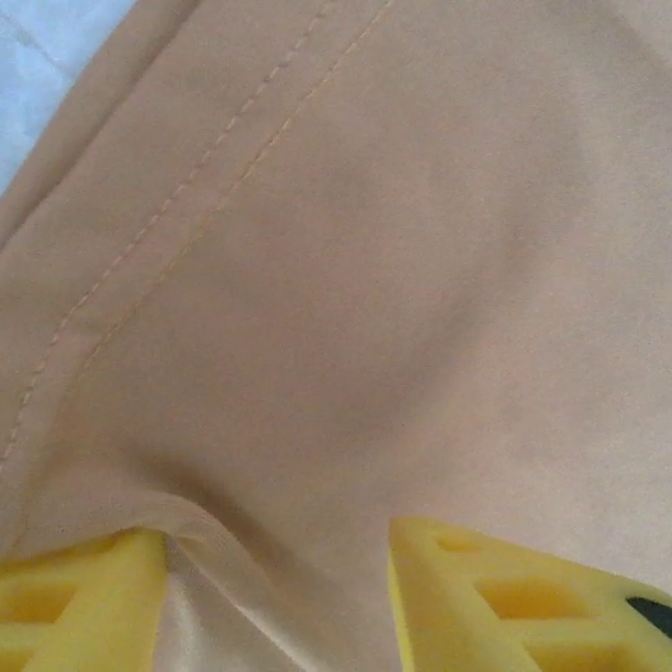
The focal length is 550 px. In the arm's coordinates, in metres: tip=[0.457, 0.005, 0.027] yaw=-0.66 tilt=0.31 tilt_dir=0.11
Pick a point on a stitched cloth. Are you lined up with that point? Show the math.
Stitched cloth: at (361, 280)
Going straight down, the gripper lands at: (268, 528)
Offset right in the image: about 0.016 m
Offset up in the image: about 0.045 m
Image right, in the arm's axes = (cos(yaw), sin(yaw)) = (cos(-0.66), sin(-0.66)) = (0.790, -0.613)
Image up, in the arm's axes = (-sin(yaw), cos(yaw)) = (0.613, 0.790)
Move = offset right * image right + offset up * image up = 0.016 * (0.790, -0.613) + 0.045 * (0.613, 0.790) = (0.040, 0.026) m
New position = tip + move = (0.457, 0.005) + (0.040, 0.026) = (0.497, 0.031) m
Distance to move = sqrt(0.040^2 + 0.026^2) = 0.048 m
Lined up (within 0.02 m)? 0.048 >= 0.02, so no
